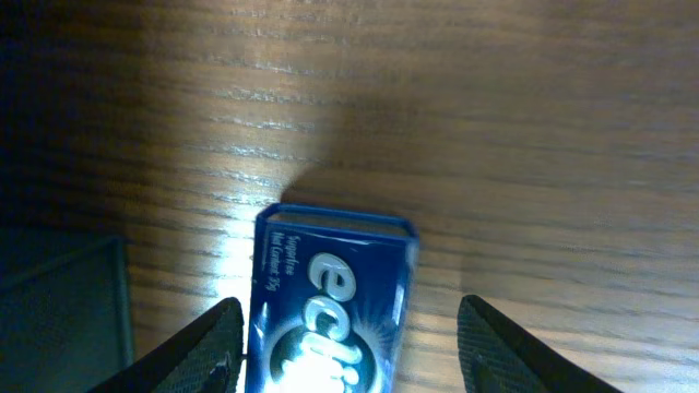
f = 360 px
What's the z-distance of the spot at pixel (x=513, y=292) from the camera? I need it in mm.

104mm

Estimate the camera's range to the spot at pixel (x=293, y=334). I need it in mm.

88mm

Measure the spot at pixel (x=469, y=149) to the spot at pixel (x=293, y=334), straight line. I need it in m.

0.067m

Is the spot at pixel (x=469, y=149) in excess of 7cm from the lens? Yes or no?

yes

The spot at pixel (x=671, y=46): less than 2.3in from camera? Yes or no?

no

